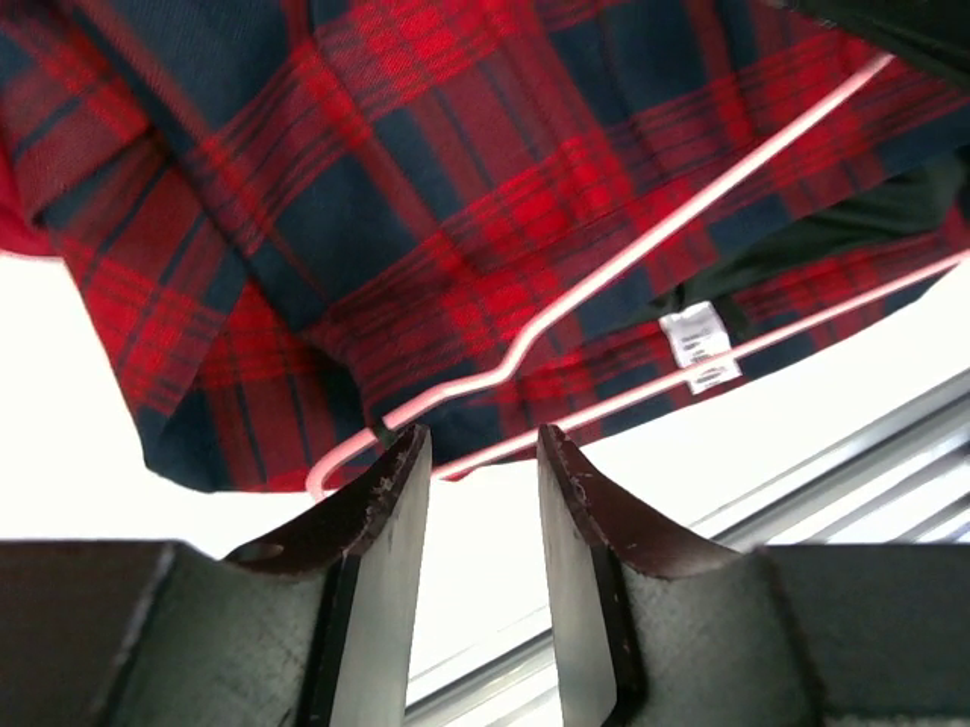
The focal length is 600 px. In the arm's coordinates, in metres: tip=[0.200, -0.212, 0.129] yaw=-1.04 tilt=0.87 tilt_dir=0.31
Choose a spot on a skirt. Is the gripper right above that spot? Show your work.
Skirt: at (379, 152)
Where the gripper would land: (422, 400)
Error right in the image ≈ -0.014 m
Error up in the image ≈ 0.093 m
Image right, in the arm's axes = (cos(yaw), sin(yaw)) = (cos(-1.04), sin(-1.04)) = (0.506, -0.862)
Image up, in the arm's axes = (-sin(yaw), cos(yaw)) = (0.862, 0.506)
Move = error right * image right + error up * image up = -0.014 * (0.506, -0.862) + 0.093 * (0.862, 0.506) = (0.073, 0.059) m
Goal = tip + move = (0.200, -0.212) + (0.073, 0.059) = (0.273, -0.153) m
Distance to move = sqrt(0.073^2 + 0.059^2) = 0.094 m
Lined up (within 0.02 m)? 0.094 >= 0.02, so no
